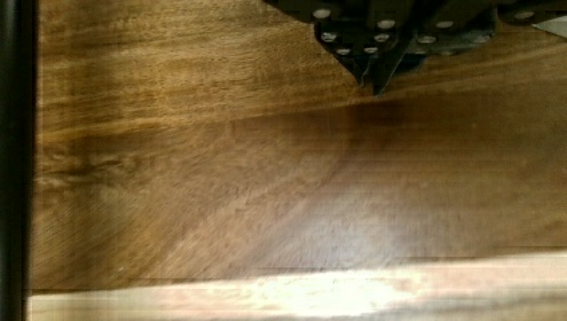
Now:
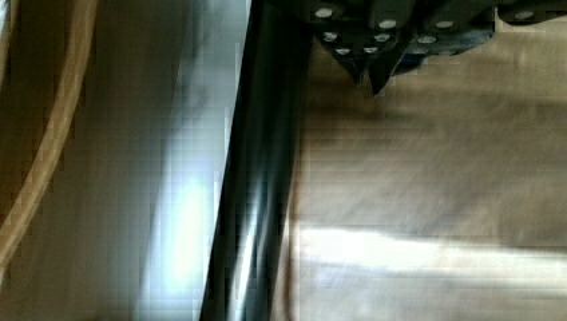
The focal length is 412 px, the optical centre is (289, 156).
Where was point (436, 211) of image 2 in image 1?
[156, 255]
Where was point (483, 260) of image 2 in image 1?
[207, 293]
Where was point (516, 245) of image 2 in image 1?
[237, 271]
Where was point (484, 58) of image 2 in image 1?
[181, 94]
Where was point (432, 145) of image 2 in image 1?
[144, 190]
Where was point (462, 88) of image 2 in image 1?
[164, 129]
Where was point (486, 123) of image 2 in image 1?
[191, 158]
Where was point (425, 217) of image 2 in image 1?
[147, 263]
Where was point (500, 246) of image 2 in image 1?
[221, 276]
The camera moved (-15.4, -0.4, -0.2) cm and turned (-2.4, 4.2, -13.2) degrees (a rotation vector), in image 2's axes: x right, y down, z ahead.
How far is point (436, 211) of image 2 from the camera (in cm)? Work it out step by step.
Same point in image 1: (156, 255)
Lens distortion: small
Without the rotation = (156, 255) rotated by (2.4, -4.2, 13.2) degrees = (105, 203)
Parallax in x = 105 − 436 = -331 px
Pixels from centre = 105 − 289 = -184 px
Depth = (focal length × move right − pixels from centre × move ahead) ÷ parallax = (412 × (-15.4) − (-184) × (-0.2)) ÷ (-331) = (-6344.8 − 36.8) ÷ (-331) = -6381.6 ÷ (-331) = 19.3 cm
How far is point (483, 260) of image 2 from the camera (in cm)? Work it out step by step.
Same point in image 1: (207, 293)
Lens distortion: small
Without the rotation = (207, 293) rotated by (2.4, -4.2, 13.2) degrees = (149, 251)
Parallax in x = 149 − 483 = -334 px
Pixels from centre = 149 − 289 = -140 px
Depth = (focal length × move right − pixels from centre × move ahead) ÷ parallax = (412 × (-15.4) − (-140) × (-0.2)) ÷ (-334) = (-6344.8 − 28) ÷ (-334) = -6372.8 ÷ (-334) = 19.1 cm
